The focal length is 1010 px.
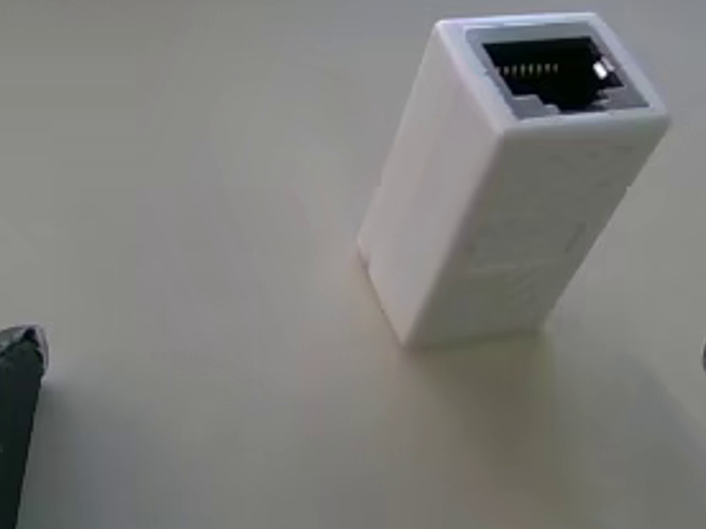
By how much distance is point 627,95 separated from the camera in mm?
100

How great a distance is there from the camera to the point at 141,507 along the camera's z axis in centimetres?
9.8

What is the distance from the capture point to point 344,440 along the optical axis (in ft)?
0.35

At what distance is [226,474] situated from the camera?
102 millimetres

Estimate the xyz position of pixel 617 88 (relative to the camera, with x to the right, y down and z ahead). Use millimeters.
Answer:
(26, -17, 100)

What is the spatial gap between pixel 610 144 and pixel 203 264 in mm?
47

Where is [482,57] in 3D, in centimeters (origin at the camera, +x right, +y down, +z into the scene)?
(1.2, -2.0, 9.8)

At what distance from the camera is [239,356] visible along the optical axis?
0.11m

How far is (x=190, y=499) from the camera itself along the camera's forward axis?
0.327 feet

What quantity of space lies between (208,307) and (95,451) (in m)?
0.02

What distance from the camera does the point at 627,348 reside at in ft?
0.40

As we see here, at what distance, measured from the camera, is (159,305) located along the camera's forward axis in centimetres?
11.2

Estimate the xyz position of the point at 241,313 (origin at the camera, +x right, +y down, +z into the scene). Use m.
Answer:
(-0.013, 0.006, 0.114)

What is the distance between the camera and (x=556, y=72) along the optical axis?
10.3 centimetres
